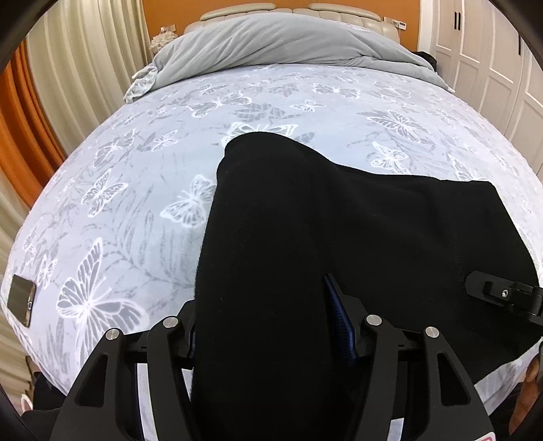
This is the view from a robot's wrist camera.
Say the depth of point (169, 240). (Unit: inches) 7.4
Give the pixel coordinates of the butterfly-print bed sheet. (142, 190)
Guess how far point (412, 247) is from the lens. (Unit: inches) 5.0
